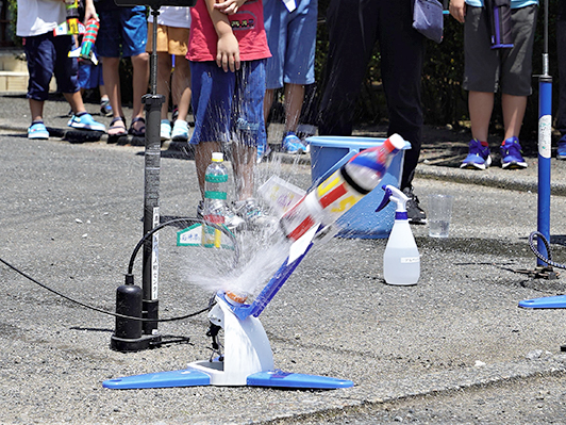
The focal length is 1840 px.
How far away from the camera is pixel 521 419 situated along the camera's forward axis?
557cm

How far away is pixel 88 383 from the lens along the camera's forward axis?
590 cm

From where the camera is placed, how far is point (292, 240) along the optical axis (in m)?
5.84

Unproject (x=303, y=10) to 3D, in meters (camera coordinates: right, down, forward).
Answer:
(0.18, -1.75, 15.87)

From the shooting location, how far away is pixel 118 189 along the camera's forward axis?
43.4 ft

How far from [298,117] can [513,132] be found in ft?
7.79

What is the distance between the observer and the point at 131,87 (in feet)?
85.2

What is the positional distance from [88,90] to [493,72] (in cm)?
1199

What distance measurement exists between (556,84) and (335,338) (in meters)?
10.9

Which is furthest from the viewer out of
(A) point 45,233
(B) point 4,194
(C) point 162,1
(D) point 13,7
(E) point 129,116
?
(D) point 13,7

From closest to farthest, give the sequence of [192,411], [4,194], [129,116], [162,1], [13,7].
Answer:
[192,411]
[162,1]
[4,194]
[129,116]
[13,7]

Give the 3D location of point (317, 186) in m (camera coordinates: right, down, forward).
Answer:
(0.10, -0.08, 5.55)

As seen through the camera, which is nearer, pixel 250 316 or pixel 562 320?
pixel 250 316

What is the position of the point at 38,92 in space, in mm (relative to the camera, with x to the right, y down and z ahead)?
(-2388, -1176, 17971)

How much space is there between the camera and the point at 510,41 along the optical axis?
14.4 meters

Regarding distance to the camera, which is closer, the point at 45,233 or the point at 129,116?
the point at 45,233

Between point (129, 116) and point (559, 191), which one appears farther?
point (129, 116)

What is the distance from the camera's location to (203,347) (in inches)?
264

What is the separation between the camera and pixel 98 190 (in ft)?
43.0

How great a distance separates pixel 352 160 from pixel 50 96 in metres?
22.5

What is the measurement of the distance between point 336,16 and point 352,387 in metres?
6.22

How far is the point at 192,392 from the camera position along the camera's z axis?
5.83 m

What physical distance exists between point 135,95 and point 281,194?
11785mm
